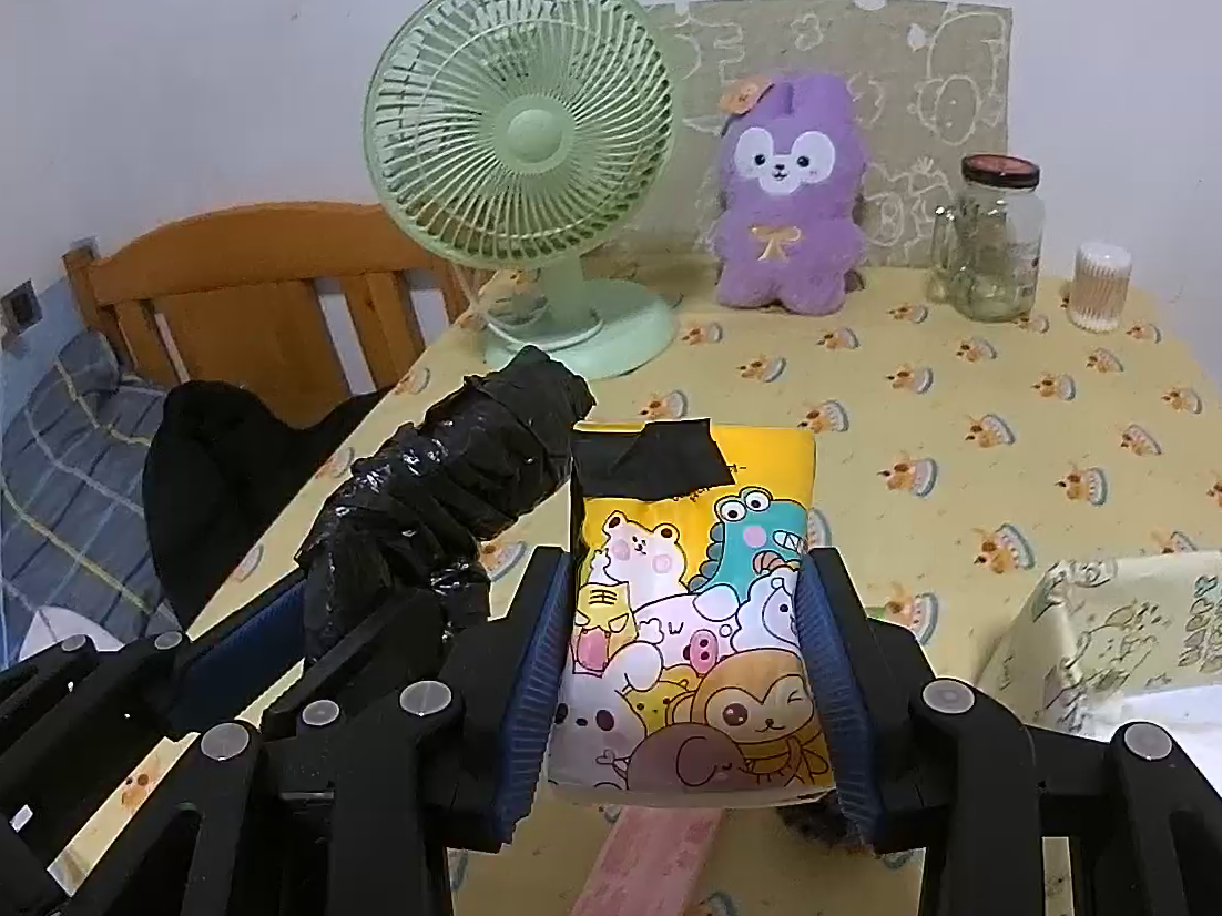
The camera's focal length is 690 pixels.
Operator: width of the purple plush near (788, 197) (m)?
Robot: approximately 0.129 metres
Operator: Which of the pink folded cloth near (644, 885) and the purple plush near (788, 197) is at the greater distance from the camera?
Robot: the purple plush
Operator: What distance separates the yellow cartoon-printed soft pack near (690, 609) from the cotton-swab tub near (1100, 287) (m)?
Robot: approximately 0.570 metres
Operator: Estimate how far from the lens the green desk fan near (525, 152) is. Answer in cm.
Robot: approximately 40.0 centimetres
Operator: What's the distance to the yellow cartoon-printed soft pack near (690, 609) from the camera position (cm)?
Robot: approximately 11.0 centimetres
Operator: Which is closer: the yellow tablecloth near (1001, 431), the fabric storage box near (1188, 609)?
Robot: the fabric storage box
